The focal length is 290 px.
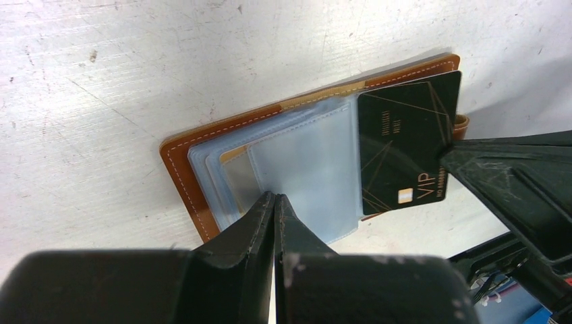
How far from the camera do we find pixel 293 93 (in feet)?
0.45

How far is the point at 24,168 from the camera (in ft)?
0.37

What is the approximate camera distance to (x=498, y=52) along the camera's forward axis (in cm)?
17.1

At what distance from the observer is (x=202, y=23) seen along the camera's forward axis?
0.11 m

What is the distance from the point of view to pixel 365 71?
14.5 centimetres

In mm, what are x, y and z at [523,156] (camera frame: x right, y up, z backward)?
(124, 5, -149)

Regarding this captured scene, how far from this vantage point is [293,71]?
0.430ft

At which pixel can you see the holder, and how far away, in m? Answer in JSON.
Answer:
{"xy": [182, 169], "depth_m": 0.135}

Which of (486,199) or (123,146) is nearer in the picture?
(123,146)

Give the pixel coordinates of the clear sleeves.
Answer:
(310, 169)

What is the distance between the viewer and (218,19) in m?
0.11

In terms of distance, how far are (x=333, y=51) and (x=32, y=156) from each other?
0.13 m

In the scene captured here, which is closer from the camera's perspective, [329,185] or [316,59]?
[316,59]

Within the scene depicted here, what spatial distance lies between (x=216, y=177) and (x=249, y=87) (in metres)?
0.04

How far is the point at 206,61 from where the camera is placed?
0.12 m

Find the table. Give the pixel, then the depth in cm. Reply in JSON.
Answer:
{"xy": [101, 101], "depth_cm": 10.9}

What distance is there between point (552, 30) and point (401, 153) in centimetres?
12.4

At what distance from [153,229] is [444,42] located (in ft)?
0.59

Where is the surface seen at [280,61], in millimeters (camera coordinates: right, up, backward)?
(-2, 45, -126)

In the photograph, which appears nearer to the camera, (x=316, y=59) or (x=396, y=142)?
(x=316, y=59)
